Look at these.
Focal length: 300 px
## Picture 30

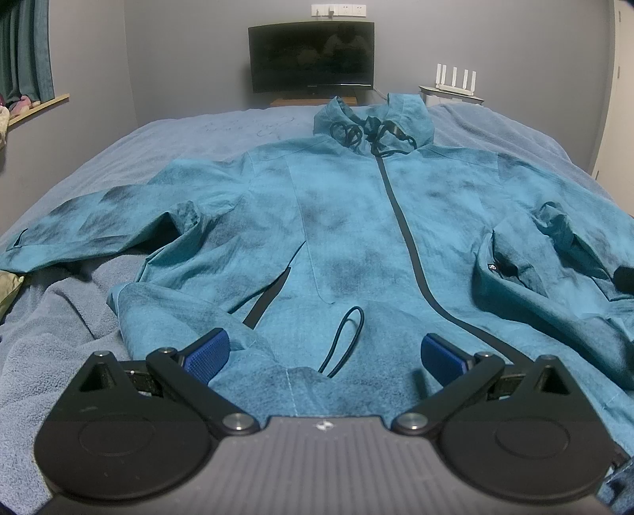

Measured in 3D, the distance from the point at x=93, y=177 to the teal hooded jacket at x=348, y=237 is 29.0 inches.
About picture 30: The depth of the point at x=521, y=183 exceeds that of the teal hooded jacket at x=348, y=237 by 3.9 inches.
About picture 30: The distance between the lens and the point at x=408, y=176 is 21.2 inches.
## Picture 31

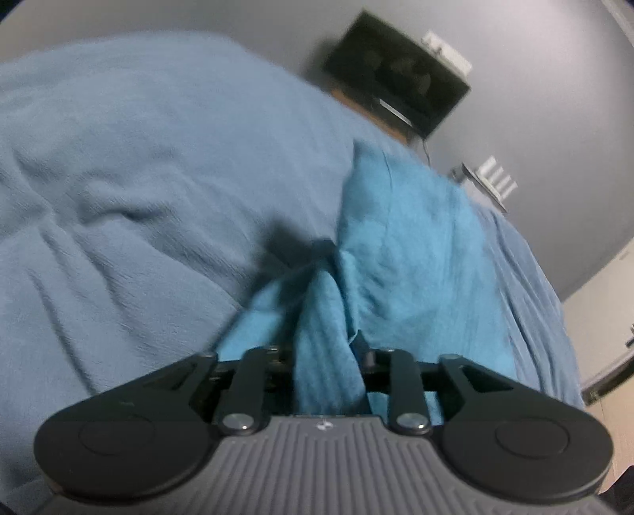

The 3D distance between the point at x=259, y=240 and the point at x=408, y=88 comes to 69.3 inches.
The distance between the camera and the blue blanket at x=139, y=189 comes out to 9.8 inches.
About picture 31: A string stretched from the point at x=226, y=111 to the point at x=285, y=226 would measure 12.1 inches.
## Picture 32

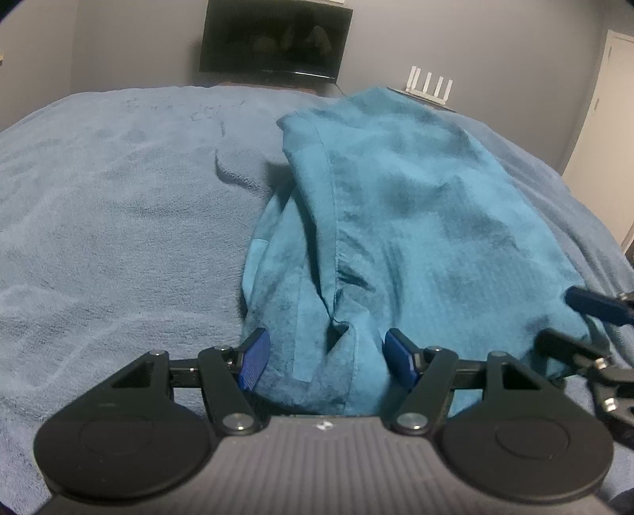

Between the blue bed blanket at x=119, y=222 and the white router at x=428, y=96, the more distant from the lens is the white router.
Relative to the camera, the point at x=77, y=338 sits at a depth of 6.1 inches.
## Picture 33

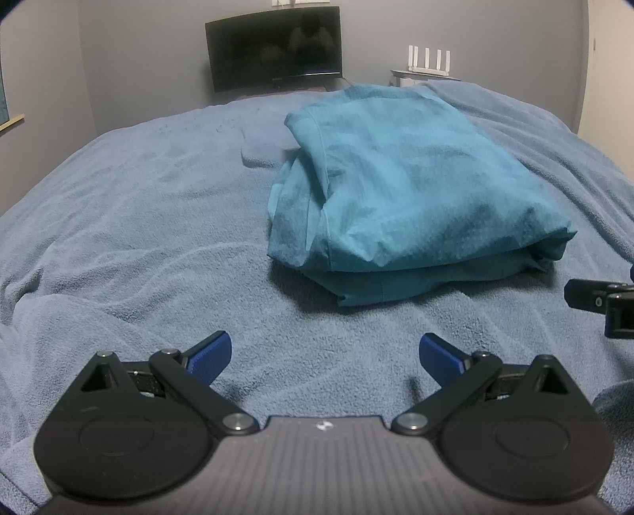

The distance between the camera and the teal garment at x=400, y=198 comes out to 10.4 inches.
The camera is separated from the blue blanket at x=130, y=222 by 13.3 inches.
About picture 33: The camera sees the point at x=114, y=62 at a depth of 54.3 inches.
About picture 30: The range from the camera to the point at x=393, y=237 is 15.6 inches.
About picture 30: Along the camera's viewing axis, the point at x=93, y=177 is 23.9 inches out.
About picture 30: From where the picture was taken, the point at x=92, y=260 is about 12.5 inches away.
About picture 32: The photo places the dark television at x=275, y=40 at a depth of 50.2 inches.
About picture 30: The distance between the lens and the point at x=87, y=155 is 60.9 inches.
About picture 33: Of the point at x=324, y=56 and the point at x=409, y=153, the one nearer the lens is the point at x=409, y=153.
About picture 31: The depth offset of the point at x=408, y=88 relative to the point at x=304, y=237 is 46.2 inches.
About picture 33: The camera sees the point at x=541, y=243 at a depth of 9.6 inches.
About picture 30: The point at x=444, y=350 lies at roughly 4.7 inches from the camera.
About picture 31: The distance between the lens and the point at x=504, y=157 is 69.3 inches.
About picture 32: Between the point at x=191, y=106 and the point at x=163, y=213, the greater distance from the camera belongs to the point at x=191, y=106.
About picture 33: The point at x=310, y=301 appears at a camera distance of 9.5 inches.
